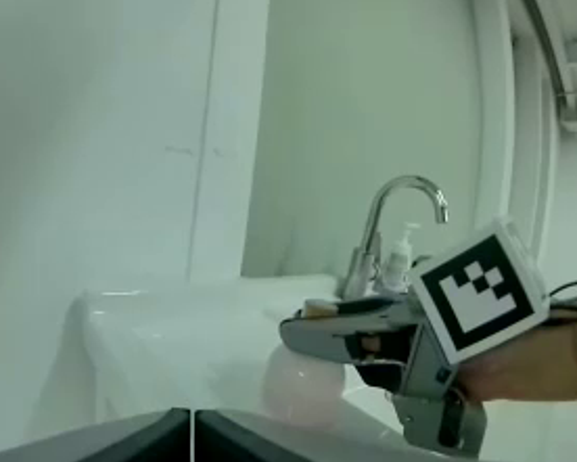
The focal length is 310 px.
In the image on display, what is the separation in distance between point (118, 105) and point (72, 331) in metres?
0.309

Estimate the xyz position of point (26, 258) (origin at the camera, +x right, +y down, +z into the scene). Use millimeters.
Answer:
(-309, 28, 290)

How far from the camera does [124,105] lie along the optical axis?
1.144ft

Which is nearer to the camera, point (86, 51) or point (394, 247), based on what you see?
point (86, 51)

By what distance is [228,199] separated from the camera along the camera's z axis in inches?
18.70

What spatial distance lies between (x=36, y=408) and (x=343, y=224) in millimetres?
828

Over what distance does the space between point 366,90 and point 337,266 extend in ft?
1.672

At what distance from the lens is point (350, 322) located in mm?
241

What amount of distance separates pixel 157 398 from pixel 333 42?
0.882 m

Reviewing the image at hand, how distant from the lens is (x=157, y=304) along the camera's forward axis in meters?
0.383

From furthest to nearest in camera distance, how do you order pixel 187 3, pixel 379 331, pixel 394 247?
pixel 394 247, pixel 187 3, pixel 379 331

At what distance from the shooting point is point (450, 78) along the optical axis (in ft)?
4.426

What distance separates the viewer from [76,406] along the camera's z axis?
0.353m

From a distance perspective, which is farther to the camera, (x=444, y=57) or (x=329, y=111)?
(x=444, y=57)

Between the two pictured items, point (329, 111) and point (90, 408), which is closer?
point (90, 408)

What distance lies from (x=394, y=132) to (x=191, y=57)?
0.797m

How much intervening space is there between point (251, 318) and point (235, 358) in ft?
0.457

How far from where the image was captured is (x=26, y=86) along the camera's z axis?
26.4cm

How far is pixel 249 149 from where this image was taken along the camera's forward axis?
19.15 inches

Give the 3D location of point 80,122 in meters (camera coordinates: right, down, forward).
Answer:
(-0.239, -0.139, 0.315)

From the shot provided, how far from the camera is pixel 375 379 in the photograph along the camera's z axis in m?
0.282

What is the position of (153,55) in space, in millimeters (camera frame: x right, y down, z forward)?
(-163, -237, 363)

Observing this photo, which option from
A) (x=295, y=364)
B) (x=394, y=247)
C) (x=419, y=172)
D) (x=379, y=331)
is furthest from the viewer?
(x=419, y=172)
